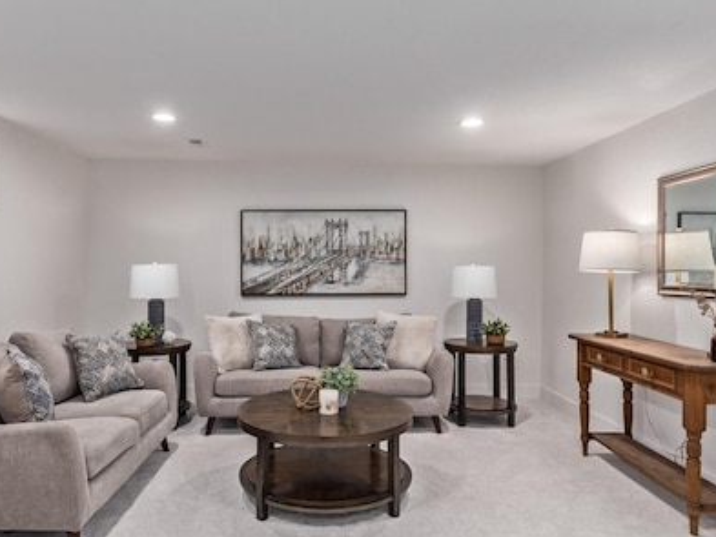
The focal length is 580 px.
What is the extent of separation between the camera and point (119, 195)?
5504 millimetres

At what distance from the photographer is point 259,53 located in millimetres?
2767

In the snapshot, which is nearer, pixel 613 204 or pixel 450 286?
pixel 613 204

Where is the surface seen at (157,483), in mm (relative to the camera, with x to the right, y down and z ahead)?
(-1216, 1298, 3448)

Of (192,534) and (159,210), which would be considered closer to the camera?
(192,534)

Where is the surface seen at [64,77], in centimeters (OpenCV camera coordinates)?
(-162, -105, 306)

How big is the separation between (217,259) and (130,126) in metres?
1.77

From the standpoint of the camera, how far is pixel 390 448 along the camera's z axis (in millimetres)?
3143

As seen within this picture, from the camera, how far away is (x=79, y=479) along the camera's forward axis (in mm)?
2488

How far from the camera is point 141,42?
102 inches

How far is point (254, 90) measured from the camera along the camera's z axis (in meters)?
3.35

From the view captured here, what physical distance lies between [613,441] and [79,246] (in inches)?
187

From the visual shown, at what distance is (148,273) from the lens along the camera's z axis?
4860mm

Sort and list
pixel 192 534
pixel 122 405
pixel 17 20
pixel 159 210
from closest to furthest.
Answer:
pixel 17 20 → pixel 192 534 → pixel 122 405 → pixel 159 210

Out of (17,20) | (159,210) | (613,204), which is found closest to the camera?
(17,20)

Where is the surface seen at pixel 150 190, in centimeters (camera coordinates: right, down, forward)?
(-204, -77, 553)

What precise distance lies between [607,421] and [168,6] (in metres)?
4.21

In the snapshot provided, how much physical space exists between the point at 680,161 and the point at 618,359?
131cm

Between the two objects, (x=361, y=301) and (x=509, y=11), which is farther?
(x=361, y=301)

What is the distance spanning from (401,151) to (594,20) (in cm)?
272

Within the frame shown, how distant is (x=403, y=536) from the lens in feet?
9.32

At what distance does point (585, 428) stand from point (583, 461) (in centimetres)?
23

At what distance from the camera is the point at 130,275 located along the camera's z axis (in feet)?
17.8
